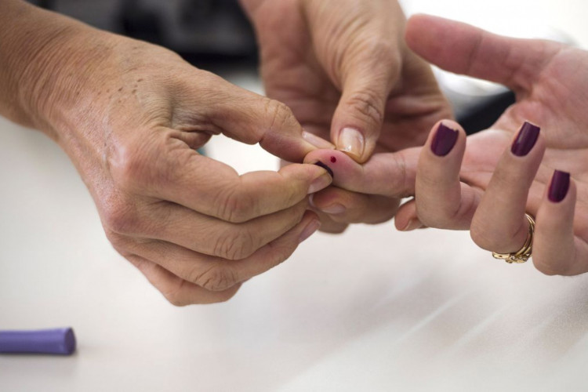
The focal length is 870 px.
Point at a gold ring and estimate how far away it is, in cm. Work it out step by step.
Position in the image: (523, 250)
Opposite edges: (508, 263), (534, 219)
Apparent size = √((534 − 508)² + (263 − 219)²) = 51 px
True size ≈ 1.8 cm
Depth = focal length × true size / apparent size = 870 × 1.8 / 51 = 30.7 cm
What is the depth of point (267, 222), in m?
0.30
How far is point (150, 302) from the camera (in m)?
0.34
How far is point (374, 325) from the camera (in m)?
0.31
